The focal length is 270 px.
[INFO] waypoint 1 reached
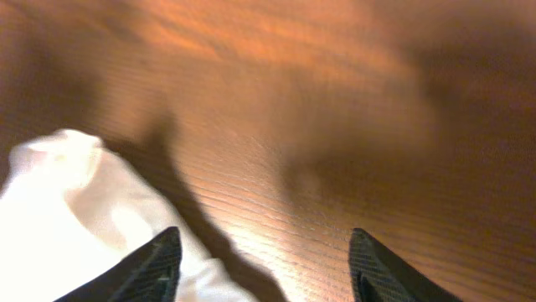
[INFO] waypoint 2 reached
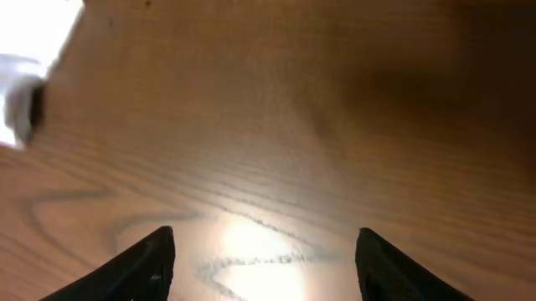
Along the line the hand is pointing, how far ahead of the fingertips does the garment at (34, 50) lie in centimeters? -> Approx. 19 cm.
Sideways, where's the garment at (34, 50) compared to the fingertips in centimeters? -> 21 cm left.
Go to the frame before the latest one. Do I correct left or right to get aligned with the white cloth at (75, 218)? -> Left.
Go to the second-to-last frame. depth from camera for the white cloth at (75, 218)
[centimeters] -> Approx. 16 cm.
